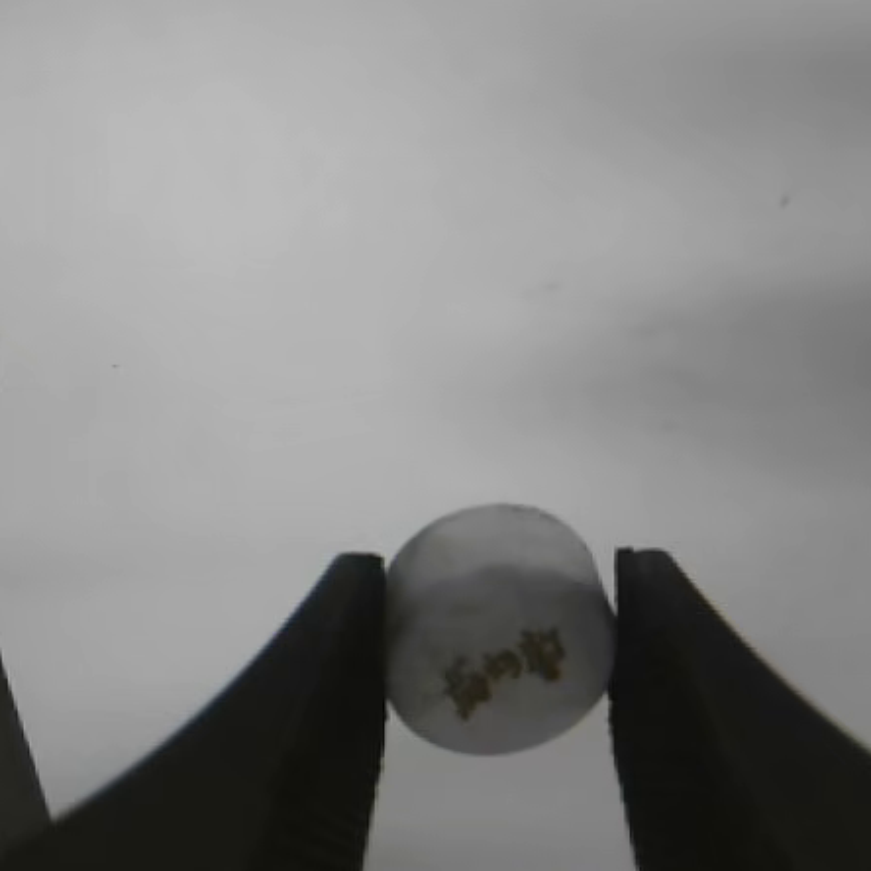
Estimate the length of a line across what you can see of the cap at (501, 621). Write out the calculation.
True span: about 3.0 cm
Opposite edges: (501, 505), (501, 754)
Span in the image = 754 - 505 = 249 px
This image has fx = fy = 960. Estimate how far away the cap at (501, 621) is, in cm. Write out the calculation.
Depth = focal length * true span / span in the image = 960 * 3.0 / 249 = 11.6 cm
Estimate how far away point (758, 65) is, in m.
0.226
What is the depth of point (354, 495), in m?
0.265
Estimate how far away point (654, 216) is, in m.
0.238
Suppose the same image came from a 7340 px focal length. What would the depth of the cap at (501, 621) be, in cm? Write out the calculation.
Depth = focal length * true span / span in the image = 7340 * 3.0 / 249 = 88.4 cm
